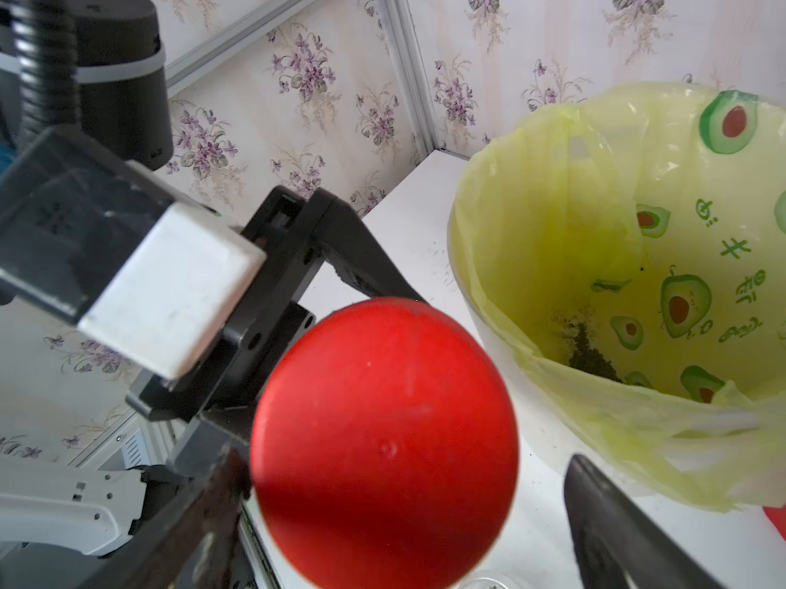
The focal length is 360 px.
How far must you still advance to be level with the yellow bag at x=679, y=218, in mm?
261 millimeters
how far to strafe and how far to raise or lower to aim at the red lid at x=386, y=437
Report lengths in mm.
left by 4 millimeters and up by 16 millimeters
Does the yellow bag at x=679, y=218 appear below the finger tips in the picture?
no
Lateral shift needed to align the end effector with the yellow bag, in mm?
right by 257 millimeters
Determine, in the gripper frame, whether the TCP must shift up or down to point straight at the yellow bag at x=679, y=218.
down
